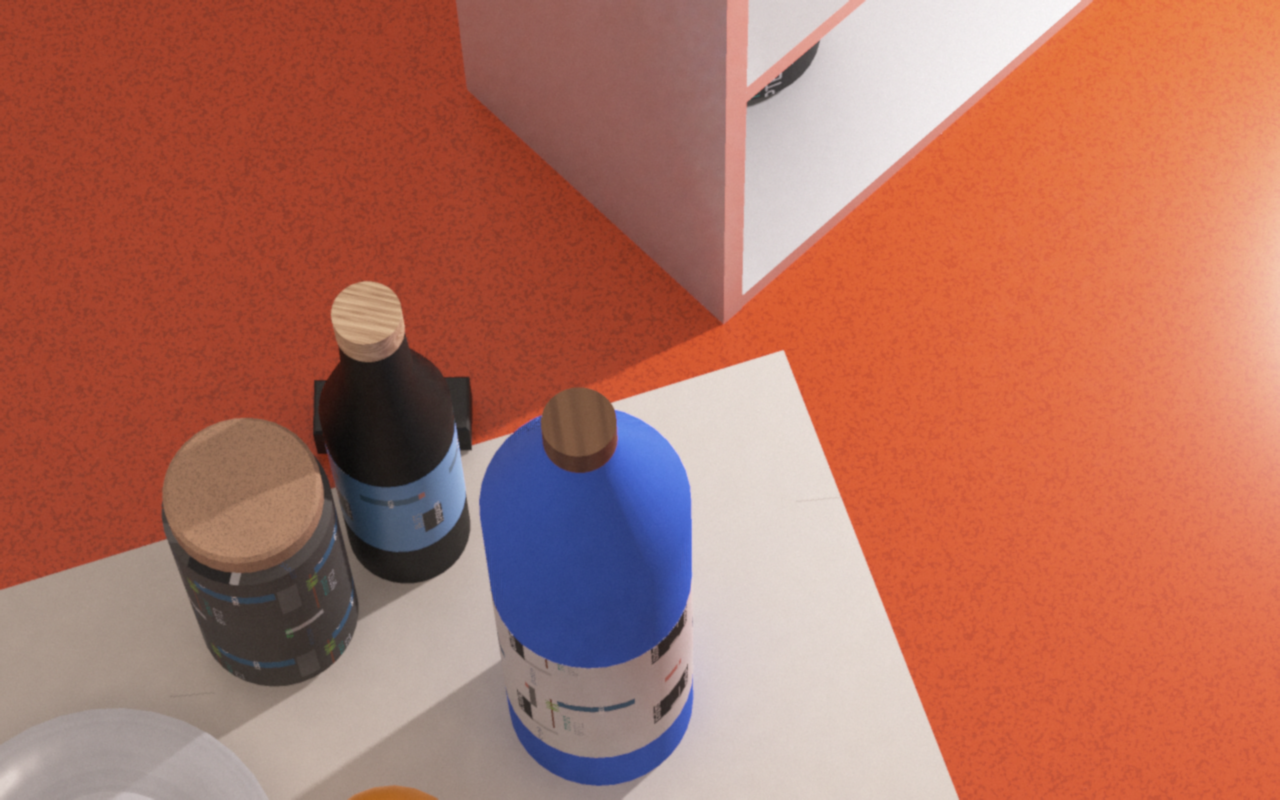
How far does the jar located at (260, 551) lie from the point of view of this shot?
Options: 148 cm | 334 cm | 222 cm
148 cm
how far away is the surface at (1267, 12) from the camera in this shot
Options: 118 cm | 52 cm | 79 cm | 177 cm
177 cm
Calculate the distance from the jar located at (260, 551) to the bottle located at (392, 443).
Options: 25 cm | 8 cm | 14 cm
8 cm
